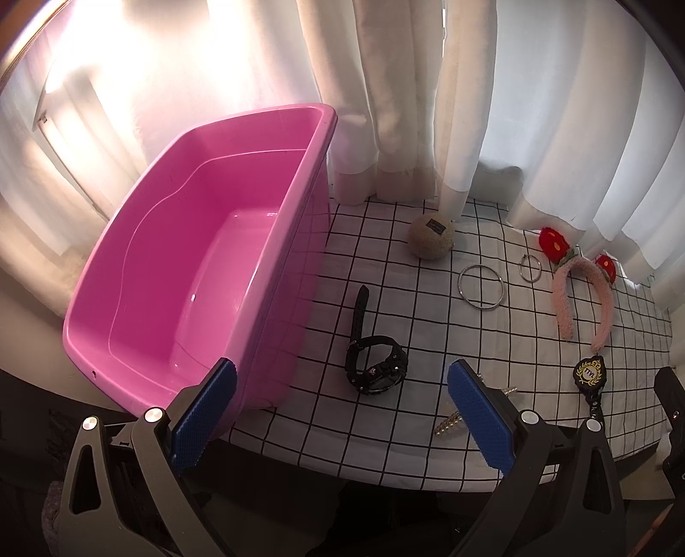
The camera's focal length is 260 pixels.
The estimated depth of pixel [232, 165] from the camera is 14 inches.
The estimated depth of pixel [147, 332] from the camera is 11 inches.
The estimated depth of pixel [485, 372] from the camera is 11 inches.
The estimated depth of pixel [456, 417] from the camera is 10 inches.
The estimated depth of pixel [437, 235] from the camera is 13 inches.
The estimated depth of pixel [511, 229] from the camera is 15 inches.
